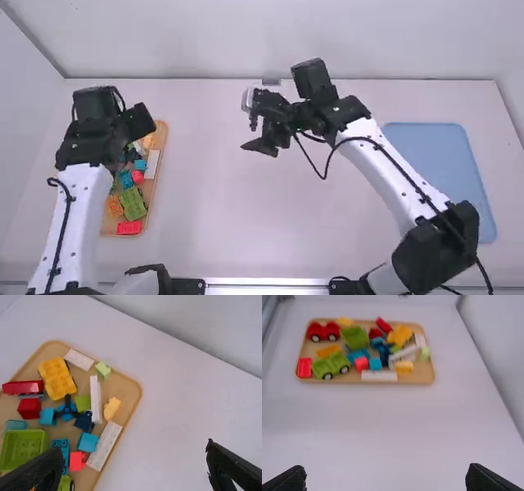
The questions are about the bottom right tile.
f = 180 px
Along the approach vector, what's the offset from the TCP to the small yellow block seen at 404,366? Roughly 42.1 centimetres
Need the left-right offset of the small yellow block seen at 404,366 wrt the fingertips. Right: 4.6 centimetres
